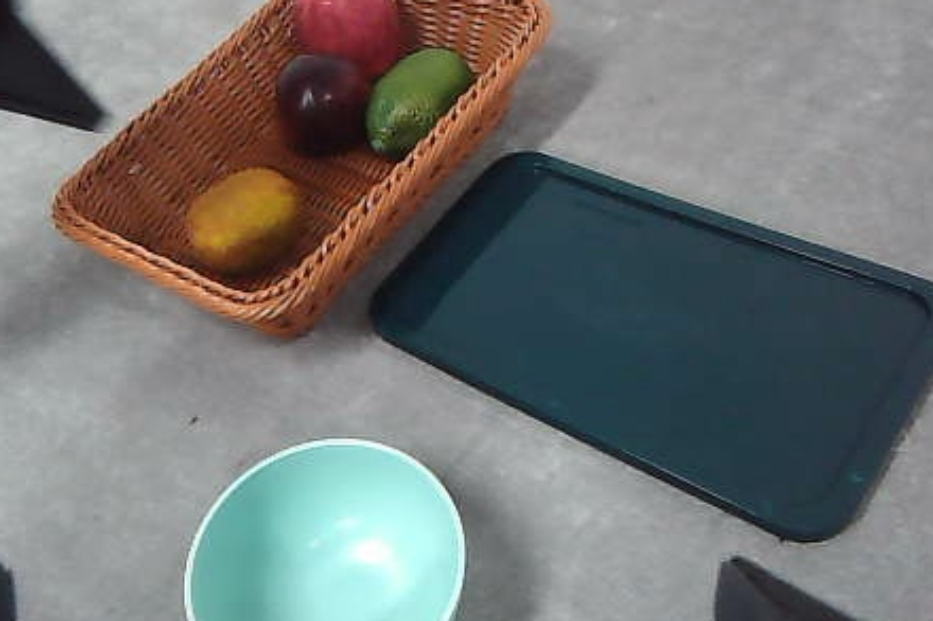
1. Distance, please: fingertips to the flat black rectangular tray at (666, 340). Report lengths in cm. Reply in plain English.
The gap between the jaw tips and the flat black rectangular tray at (666, 340) is about 40.0 centimeters.
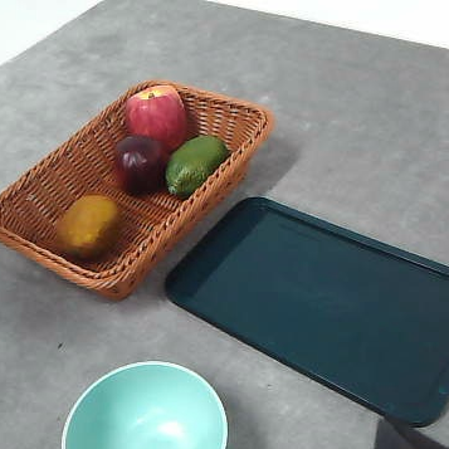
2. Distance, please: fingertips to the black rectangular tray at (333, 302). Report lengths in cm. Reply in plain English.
The gap between the jaw tips and the black rectangular tray at (333, 302) is about 41.5 centimeters.
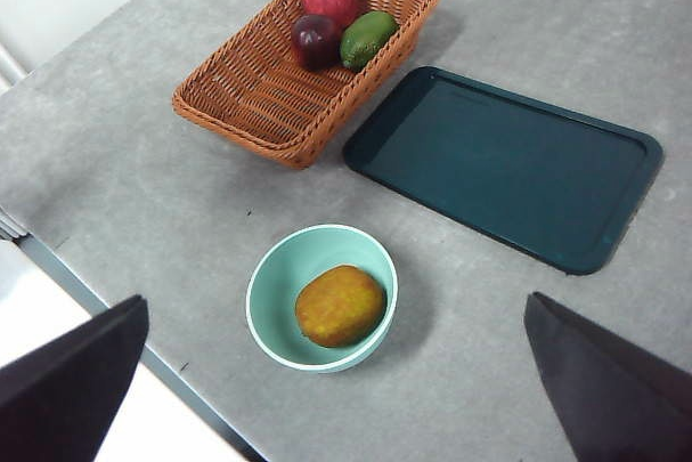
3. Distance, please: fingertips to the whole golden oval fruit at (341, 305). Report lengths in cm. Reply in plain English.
The gap between the jaw tips and the whole golden oval fruit at (341, 305) is about 27.7 centimeters.
